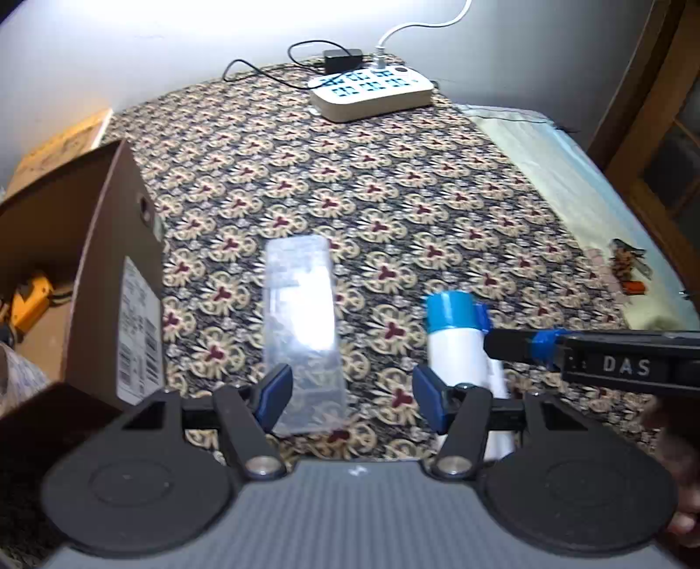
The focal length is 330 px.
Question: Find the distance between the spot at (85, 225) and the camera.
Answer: 22.0 cm

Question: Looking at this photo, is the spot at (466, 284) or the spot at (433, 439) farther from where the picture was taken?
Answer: the spot at (466, 284)

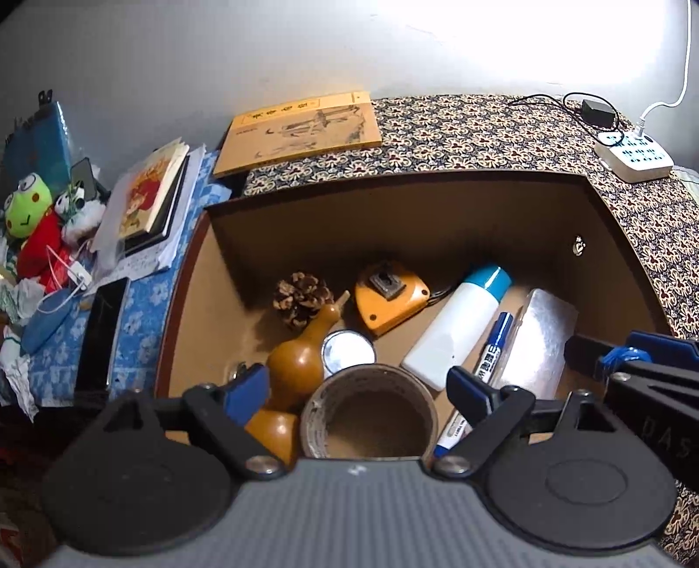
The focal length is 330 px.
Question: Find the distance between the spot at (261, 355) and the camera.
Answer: 27.8 cm

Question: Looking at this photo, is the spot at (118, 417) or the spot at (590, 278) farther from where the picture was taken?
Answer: the spot at (590, 278)

